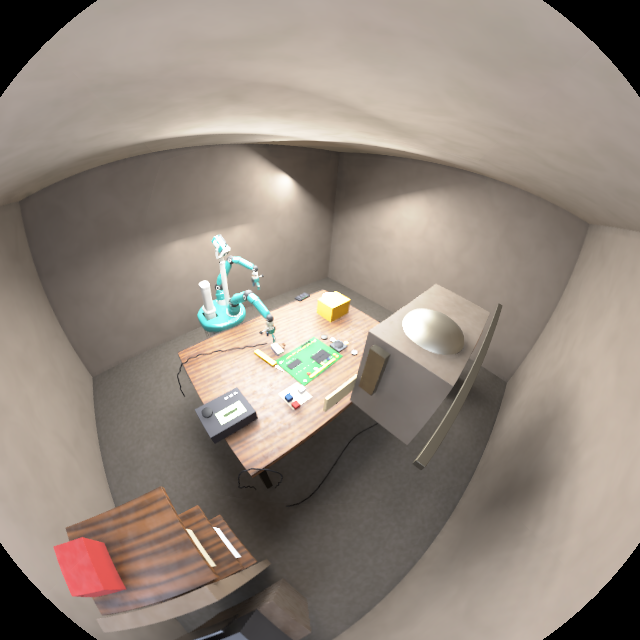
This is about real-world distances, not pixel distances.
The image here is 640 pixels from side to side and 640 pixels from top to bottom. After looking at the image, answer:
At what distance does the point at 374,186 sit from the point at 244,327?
3027 millimetres

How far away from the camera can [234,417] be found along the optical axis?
4.521 feet

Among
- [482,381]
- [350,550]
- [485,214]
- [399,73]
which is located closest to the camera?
[399,73]

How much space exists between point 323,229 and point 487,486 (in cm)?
457.1

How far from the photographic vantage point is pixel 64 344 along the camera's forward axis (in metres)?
1.670

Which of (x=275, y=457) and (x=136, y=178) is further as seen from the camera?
(x=136, y=178)

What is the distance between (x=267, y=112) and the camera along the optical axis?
1.007m

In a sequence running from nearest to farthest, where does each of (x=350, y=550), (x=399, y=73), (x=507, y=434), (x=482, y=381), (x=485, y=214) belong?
(x=399, y=73), (x=350, y=550), (x=507, y=434), (x=485, y=214), (x=482, y=381)

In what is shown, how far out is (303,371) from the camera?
6.168ft

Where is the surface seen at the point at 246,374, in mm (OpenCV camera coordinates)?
(-597, 443, 1811)

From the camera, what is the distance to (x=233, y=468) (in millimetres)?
1815

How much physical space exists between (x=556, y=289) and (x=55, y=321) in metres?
6.289

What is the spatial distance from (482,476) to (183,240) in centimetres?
435.1

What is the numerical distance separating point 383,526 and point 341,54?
2809 mm

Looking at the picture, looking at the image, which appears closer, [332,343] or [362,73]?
[362,73]

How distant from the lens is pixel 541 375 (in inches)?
63.26

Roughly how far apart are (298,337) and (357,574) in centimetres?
227.3

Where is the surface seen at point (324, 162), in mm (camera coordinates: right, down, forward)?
(78, -2739, 3455)

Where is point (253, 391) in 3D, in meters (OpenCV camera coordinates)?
(-0.506, 0.544, 1.685)

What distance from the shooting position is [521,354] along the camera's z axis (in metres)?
2.525

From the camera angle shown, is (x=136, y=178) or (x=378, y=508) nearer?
(x=378, y=508)

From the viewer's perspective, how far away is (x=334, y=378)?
185.5 centimetres

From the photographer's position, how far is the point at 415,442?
215.0 centimetres
